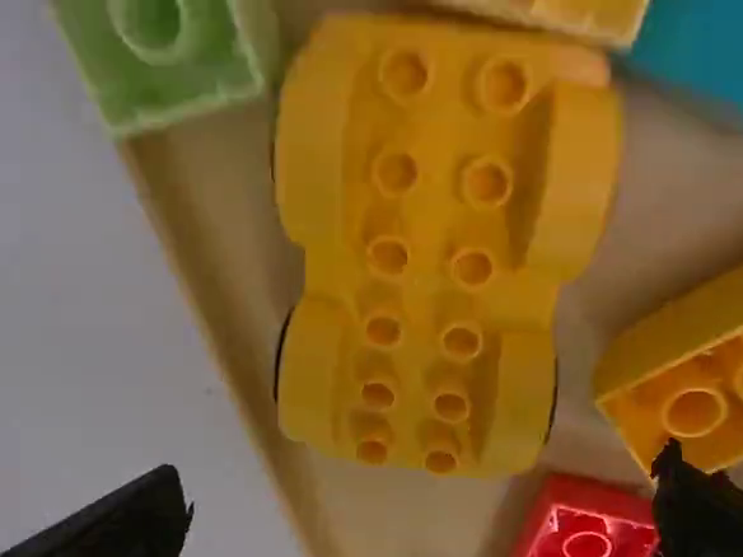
In pixel coordinates, is x of the orange-yellow block @ [448, 153] minus x of the red block @ [589, 537] negative or positive?
negative
From the camera's view, which side of the red block @ [589, 537] should I push, right or left, to slide it toward the orange-yellow block @ [448, 153]?
right
Compared with the red block @ [589, 537], does the orange-yellow block @ [448, 153] need the focus ring turned more toward minimum focus?
yes
